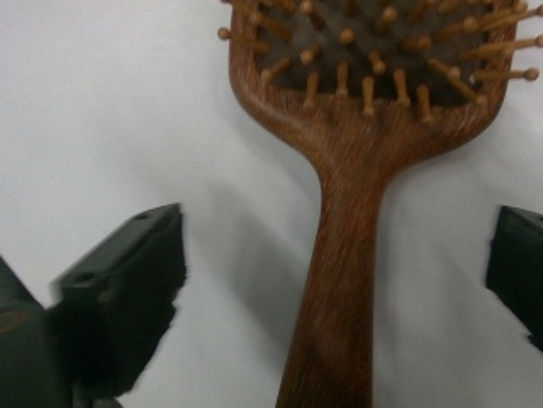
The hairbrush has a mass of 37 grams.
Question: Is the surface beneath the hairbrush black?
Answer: No, it is whitish.

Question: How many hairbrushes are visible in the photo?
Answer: There is one hairbrush visible.

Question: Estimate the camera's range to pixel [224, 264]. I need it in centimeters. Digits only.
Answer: 12.3

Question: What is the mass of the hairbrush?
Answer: 37 grams.

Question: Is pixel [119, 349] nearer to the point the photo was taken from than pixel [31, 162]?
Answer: yes

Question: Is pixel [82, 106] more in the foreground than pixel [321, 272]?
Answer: no

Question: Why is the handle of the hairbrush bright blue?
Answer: The handle is not bright blue; it is brown wood.

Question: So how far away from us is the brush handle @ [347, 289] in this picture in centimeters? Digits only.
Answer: 10.3

